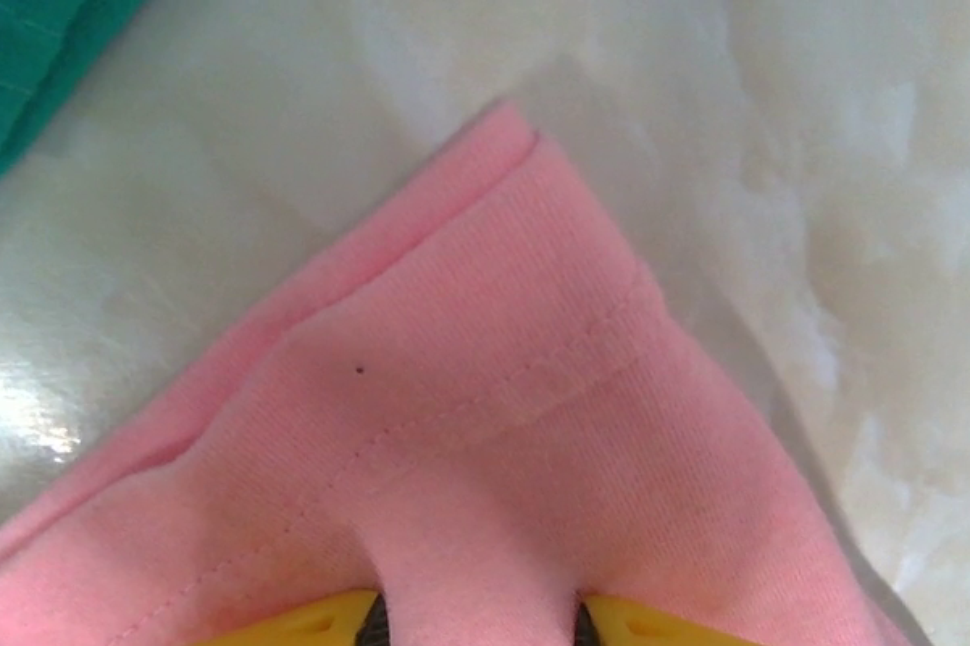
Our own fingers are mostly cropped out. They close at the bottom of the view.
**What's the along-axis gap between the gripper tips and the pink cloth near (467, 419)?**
0.9cm

